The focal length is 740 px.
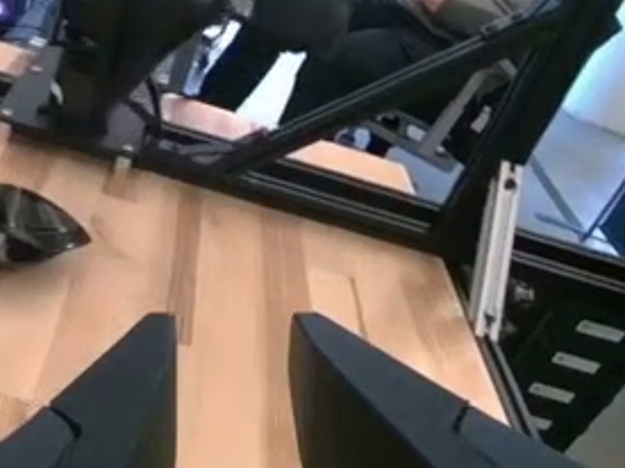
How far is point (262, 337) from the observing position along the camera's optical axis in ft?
1.69

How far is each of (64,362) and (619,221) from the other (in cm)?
301.5

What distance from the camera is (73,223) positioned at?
496 millimetres

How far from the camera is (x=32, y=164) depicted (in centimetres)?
58.1

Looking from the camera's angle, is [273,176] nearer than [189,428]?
No

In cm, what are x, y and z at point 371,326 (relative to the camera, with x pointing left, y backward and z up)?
(-4.2, -57.9, -7.0)

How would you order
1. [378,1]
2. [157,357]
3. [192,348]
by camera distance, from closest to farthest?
[157,357] → [192,348] → [378,1]

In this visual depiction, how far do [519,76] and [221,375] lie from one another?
0.35 meters

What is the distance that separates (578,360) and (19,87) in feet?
1.96

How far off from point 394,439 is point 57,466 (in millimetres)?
31

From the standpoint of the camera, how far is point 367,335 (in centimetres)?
56.9

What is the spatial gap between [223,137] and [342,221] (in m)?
0.15

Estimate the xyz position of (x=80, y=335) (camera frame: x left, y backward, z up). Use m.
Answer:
(0.144, -0.443, -0.063)

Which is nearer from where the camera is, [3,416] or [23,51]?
[3,416]

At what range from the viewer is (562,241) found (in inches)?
31.01

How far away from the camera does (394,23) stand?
7.852 feet

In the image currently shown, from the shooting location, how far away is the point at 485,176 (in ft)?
2.22

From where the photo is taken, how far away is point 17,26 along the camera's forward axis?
2466 mm

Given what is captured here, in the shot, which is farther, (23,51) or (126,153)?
(23,51)

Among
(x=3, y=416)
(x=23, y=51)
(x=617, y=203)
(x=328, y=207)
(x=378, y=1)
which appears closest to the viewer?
(x=3, y=416)

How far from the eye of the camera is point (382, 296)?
0.62 m

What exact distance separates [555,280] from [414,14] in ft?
5.88

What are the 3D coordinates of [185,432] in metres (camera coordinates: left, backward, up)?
(0.073, -0.416, -0.113)
